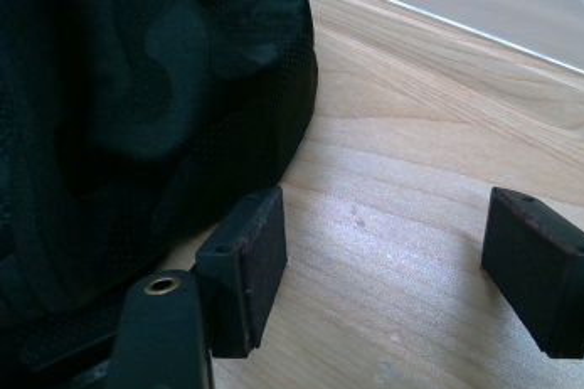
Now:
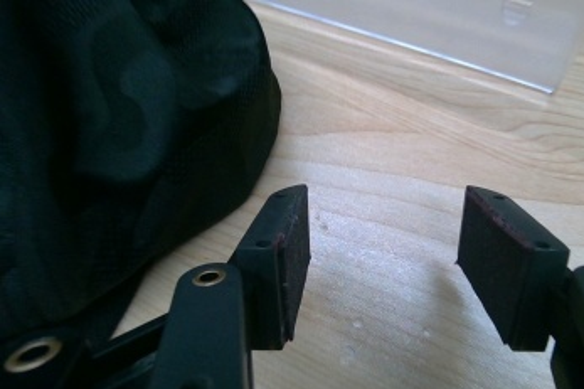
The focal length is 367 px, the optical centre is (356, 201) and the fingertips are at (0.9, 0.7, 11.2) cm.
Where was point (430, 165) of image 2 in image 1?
[481, 162]
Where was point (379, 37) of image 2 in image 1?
[429, 15]
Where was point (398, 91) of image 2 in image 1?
[447, 76]
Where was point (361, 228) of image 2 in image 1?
[401, 227]
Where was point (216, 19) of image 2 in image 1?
out of view
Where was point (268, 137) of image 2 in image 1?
[303, 117]
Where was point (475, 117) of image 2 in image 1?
[533, 110]
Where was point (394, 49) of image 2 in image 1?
[445, 29]
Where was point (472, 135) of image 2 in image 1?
[529, 131]
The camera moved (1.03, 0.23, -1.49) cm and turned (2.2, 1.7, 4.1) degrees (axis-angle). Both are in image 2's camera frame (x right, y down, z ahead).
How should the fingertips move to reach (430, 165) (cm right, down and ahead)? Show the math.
Same point in image 1: (481, 162)
Lens distortion: small
Corrected for the turn = (481, 162) rotated by (-2.2, -1.7, -4.1) degrees = (466, 168)
Parallax in x = 466 − 430 = 36 px
Pixels from centre = 466 − 356 = 110 px
Depth = (focal length × move right − pixels from centre × move ahead) / parallax = (367 × 1.03 − 110 × (-1.49)) / 36 = (378.01 − (-163.9)) / 36 = 541.91 / 36 = 15.1 cm
Right of the camera = (x − centre x) × depth / focal length = (430 − 356) × 15.1 / 367 = 3.0 cm
Down from the camera = (y − centre y) × depth / focal length = (165 − 201) × 15.1 / 367 = -1.5 cm
Offset = (right, down, depth) − fingertips = (3.0, -1.5, 15.1) − (0.9, 0.7, 11.2) = (2.1, -2.2, 3.9) cm
Is that point where the fingertips would close? no
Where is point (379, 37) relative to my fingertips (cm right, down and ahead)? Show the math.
Same point in image 1: (429, 15)
Lens distortion: small
Corrected for the turn = (429, 15) rotated by (-2.2, -1.7, -4.1) degrees = (404, 29)
Parallax in x = 404 − 379 = 25 px
Pixels from centre = 404 − 356 = 48 px
Depth = (focal length × move right − pixels from centre × move ahead) / parallax = (367 × 1.03 − 48 × (-1.49)) / 25 = (378.01 − (-71.52)) / 25 = 449.53 / 25 = 18.0 cm
Right of the camera = (x − centre x) × depth / focal length = (379 − 356) × 18.0 / 367 = 1.1 cm
Down from the camera = (y − centre y) × depth / focal length = (37 − 201) × 18.0 / 367 = -8.0 cm
Offset = (right, down, depth) − fingertips = (1.1, -8.0, 18.0) − (0.9, 0.7, 11.2) = (0.2, -8.7, 6.8) cm
Is that point where the fingertips would close? no
